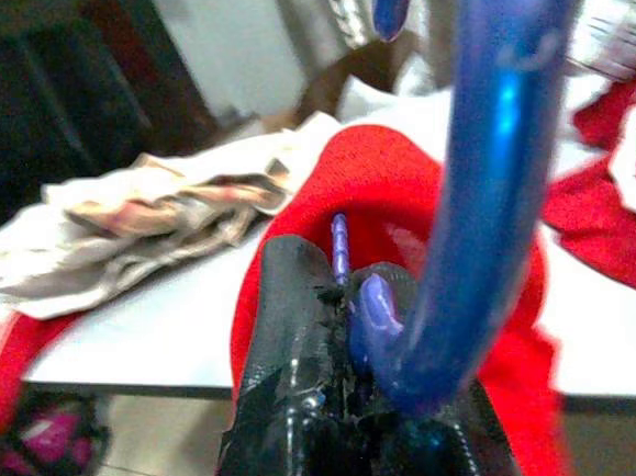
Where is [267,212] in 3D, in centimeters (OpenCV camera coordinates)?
(-6.6, -3.4, 57.8)

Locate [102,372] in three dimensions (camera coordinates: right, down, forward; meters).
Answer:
(-0.216, 0.135, 0.436)

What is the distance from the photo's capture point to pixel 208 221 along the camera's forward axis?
57.7 centimetres

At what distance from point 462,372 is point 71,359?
21.09 inches

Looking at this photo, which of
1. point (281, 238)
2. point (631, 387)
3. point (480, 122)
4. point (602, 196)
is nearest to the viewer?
point (480, 122)

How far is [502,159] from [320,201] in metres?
0.072

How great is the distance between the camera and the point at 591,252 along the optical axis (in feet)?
0.904

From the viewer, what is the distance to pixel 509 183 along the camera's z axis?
0.163 feet

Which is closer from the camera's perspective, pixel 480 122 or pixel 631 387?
pixel 480 122

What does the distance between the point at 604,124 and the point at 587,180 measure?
0.089m

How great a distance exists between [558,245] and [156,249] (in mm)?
461

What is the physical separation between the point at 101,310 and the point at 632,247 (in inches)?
22.35

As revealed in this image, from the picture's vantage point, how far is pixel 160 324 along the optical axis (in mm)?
463

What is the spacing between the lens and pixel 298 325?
0.065 metres

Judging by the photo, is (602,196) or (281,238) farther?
(602,196)

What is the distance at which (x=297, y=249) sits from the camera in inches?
3.54

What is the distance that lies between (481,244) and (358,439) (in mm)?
30

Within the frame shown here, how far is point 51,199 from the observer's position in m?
0.518

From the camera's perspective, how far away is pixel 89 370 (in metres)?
0.452

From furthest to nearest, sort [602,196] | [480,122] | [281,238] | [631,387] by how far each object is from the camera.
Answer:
[602,196] → [631,387] → [281,238] → [480,122]

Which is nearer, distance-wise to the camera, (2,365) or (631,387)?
(631,387)

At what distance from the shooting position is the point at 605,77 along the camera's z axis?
0.376 meters

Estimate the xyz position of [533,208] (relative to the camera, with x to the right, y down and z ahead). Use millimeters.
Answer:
(25, -3, 51)
